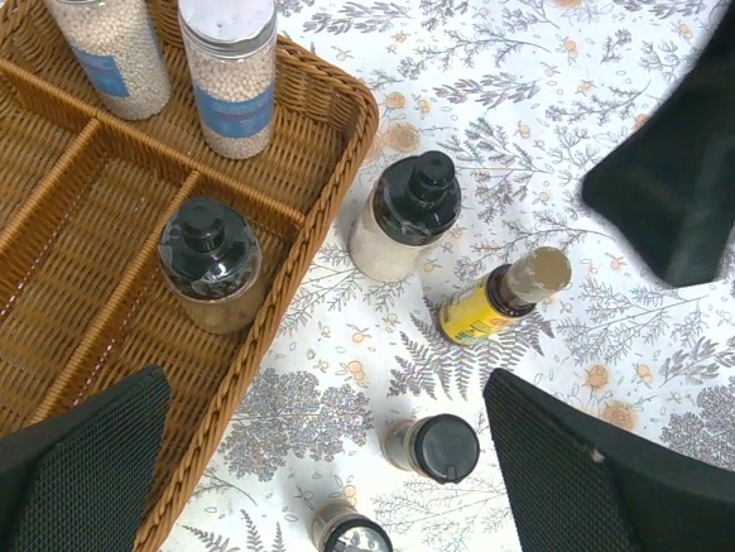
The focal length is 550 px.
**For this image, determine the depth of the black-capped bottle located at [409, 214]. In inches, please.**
~13.9 inches

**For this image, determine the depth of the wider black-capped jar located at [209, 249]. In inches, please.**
~12.3 inches

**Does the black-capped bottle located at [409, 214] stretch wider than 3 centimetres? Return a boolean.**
True

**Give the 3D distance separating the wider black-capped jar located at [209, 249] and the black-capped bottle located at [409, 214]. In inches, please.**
~5.1 inches

